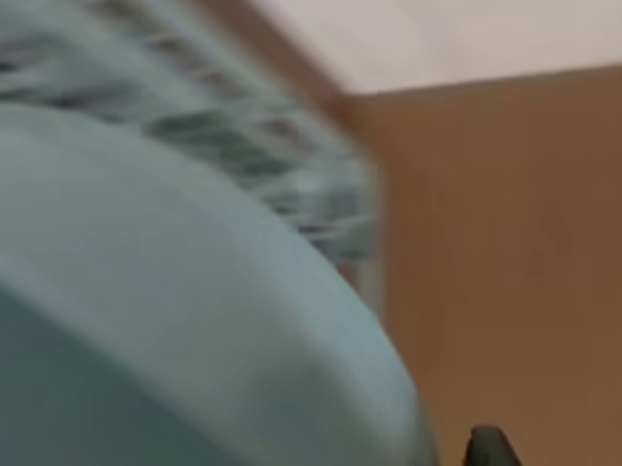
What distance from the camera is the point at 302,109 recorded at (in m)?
0.470

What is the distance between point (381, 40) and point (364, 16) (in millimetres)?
51

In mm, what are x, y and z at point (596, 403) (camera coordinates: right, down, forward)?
(254, 152, 689)

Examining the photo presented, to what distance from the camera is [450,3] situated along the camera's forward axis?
0.646 meters

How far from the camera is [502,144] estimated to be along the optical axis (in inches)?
30.42

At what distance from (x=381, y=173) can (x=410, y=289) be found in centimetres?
12.5

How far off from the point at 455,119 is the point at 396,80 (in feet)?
0.236

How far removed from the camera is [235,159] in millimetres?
524

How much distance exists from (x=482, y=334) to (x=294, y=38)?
0.323 m

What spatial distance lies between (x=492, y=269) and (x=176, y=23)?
1.527 feet

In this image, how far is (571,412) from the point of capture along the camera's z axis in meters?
0.696

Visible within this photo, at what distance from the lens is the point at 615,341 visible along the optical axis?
2.265 ft

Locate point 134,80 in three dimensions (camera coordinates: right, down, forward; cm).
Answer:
(-8.4, -7.6, 41.0)

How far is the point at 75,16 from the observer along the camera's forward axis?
35.5 cm

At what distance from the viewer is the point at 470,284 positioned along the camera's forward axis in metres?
0.759

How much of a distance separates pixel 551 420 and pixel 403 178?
27.7 cm

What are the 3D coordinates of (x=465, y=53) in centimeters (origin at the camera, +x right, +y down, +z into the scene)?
(14.5, -16.9, 73.4)

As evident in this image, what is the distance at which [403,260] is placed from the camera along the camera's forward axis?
79.2cm
